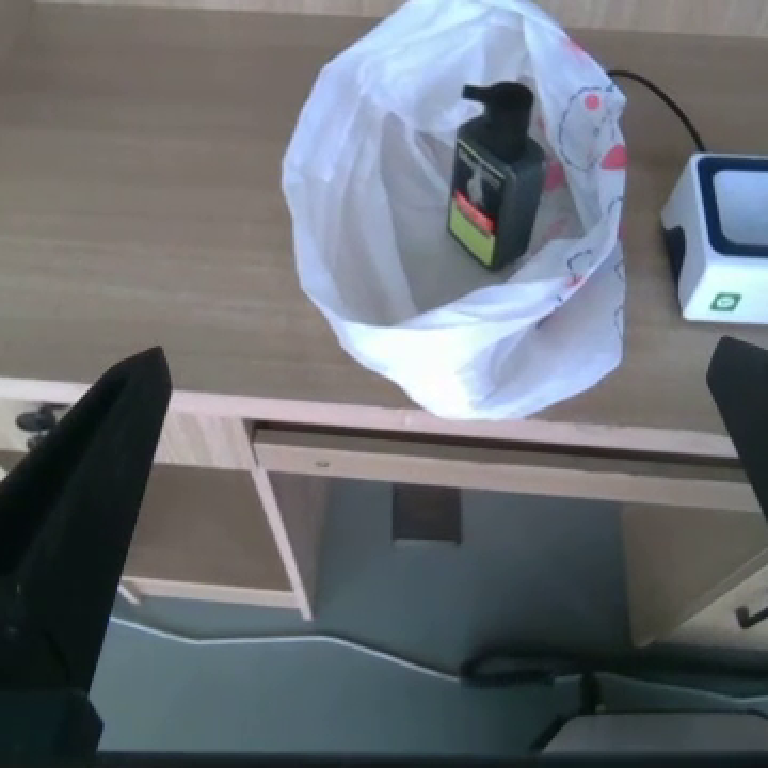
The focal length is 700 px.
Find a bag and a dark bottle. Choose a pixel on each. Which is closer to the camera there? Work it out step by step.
Bag: at (491, 342), depth ≈ 41.4 cm
Dark bottle: at (502, 158), depth ≈ 46.0 cm
Compare the depths: 41.4 < 46.0
Closer to the camera: bag
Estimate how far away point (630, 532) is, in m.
1.132
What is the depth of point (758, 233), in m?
0.485
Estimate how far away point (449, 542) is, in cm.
115.3
